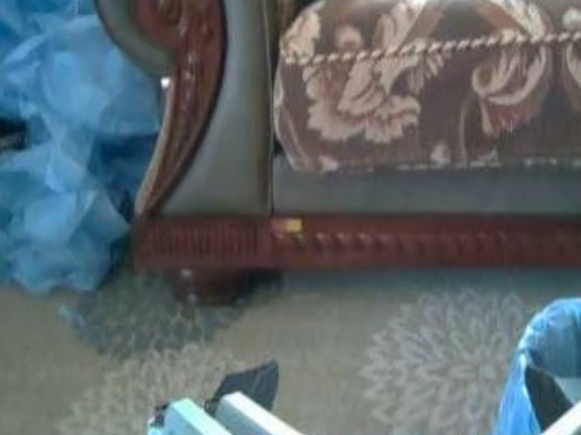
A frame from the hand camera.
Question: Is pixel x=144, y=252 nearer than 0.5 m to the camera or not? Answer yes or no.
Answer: No

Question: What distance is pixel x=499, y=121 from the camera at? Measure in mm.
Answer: Approx. 856 mm

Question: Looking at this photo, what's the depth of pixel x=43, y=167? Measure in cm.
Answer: Approx. 121 cm

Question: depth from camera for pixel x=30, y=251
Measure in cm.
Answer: Approx. 118 cm

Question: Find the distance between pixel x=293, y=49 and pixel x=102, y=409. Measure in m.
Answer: Approx. 0.54 m

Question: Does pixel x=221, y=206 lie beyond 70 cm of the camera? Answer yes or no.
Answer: Yes

